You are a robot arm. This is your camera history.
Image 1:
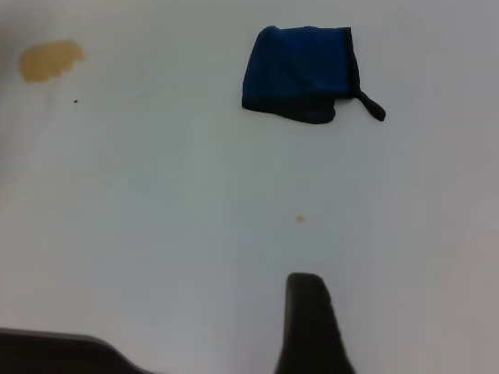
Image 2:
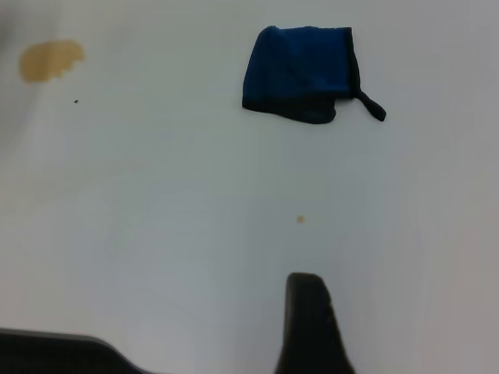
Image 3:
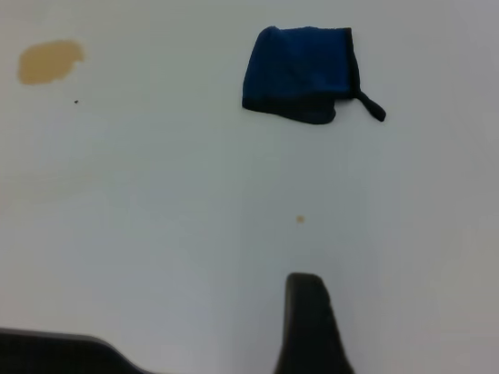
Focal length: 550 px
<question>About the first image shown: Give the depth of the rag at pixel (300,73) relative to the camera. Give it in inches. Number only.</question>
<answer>24</answer>
